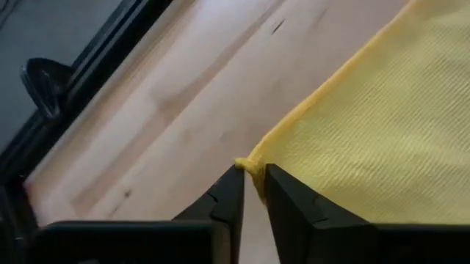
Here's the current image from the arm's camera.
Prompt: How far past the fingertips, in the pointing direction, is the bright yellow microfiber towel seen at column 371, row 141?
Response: Approximately 0.028 m.

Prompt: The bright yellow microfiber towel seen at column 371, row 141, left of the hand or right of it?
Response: Right.

